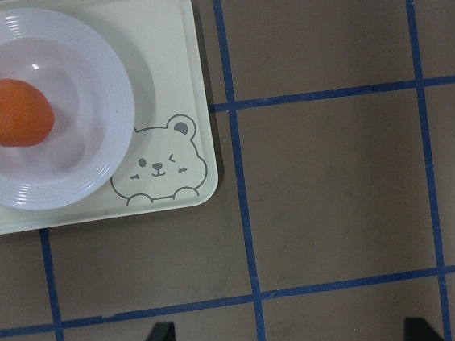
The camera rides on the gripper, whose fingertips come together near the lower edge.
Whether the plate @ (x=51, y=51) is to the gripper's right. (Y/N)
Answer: N
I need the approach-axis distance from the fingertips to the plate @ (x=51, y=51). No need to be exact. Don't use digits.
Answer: twenty-nine centimetres
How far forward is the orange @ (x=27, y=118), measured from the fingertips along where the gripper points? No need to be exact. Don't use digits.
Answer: twenty-four centimetres
